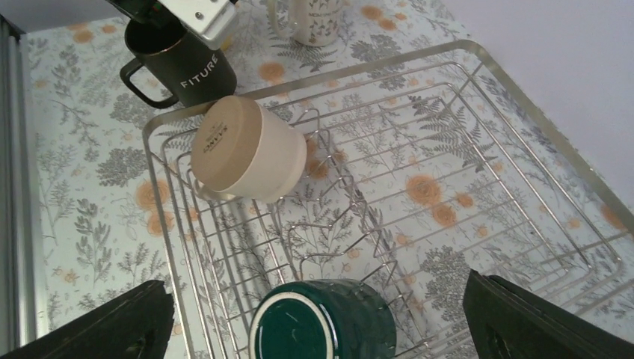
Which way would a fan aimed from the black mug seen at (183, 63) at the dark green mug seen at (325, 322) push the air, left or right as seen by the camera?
right
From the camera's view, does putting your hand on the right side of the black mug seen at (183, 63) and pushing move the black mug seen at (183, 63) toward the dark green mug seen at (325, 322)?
no
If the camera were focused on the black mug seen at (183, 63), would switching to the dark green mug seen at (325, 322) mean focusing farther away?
no
